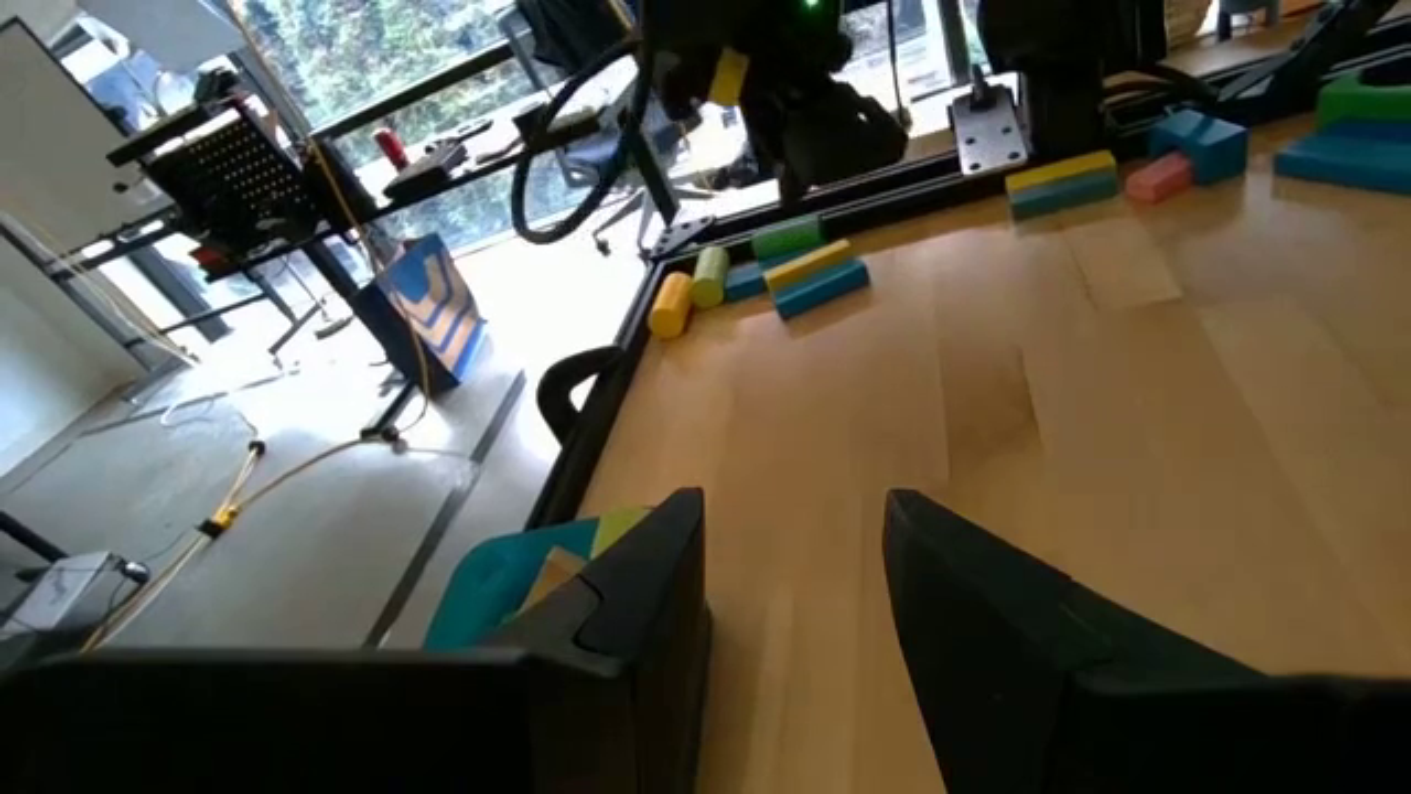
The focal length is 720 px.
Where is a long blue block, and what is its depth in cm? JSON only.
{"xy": [845, 276], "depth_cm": 54.9}
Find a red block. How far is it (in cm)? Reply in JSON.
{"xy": [1158, 179], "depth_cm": 48.7}
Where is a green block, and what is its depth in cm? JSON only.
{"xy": [1350, 100], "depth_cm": 45.1}
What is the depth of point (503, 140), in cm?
202.6
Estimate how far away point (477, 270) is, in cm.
364.2
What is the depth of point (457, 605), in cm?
36.1
